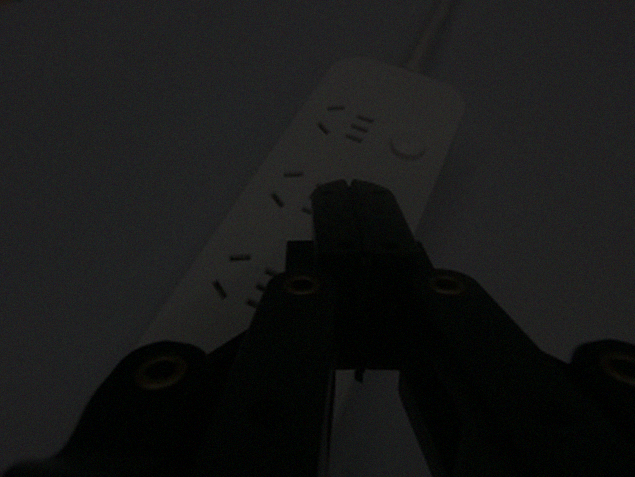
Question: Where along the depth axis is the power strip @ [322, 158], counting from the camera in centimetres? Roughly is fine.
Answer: 18 centimeters

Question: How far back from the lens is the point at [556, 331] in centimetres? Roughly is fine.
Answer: 17 centimeters

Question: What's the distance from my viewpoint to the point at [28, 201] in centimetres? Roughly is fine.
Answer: 20 centimeters

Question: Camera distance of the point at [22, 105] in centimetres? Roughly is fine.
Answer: 24 centimeters

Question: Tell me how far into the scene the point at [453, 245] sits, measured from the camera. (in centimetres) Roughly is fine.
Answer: 20 centimeters

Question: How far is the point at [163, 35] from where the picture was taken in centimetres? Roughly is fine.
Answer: 27 centimeters

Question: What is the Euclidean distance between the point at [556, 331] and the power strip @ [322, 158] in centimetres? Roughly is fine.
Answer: 12 centimeters

